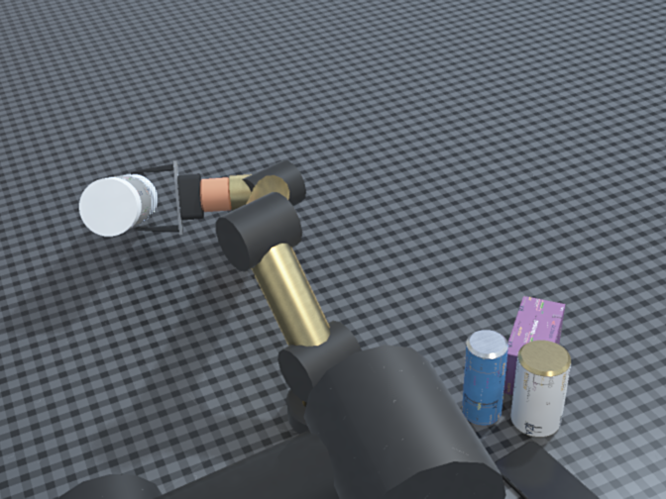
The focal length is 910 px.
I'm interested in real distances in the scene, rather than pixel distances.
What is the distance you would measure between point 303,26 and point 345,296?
42.20 inches

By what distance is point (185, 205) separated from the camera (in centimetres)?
151.5

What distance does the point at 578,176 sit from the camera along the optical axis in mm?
1726

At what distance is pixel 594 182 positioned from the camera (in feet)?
5.60

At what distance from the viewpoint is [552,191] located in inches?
66.56

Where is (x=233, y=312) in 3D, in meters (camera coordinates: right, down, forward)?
(-0.159, 0.101, 1.457)

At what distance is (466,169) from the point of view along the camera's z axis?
176.1cm

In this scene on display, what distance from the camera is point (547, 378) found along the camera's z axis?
1.16m

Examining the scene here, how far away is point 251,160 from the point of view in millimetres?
1821

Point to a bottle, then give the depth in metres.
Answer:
(117, 204), 1.374 metres

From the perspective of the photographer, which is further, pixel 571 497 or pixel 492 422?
pixel 492 422

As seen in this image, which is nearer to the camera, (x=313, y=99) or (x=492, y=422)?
(x=492, y=422)

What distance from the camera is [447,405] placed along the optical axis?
60.2 cm

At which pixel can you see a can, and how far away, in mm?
(540, 387), 1172 mm

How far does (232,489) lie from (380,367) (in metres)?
0.14

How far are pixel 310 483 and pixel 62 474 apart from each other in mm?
708

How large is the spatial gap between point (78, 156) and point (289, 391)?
2.785ft

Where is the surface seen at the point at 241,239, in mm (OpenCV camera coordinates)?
(-116, -13, 1148)

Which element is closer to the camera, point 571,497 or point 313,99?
point 571,497
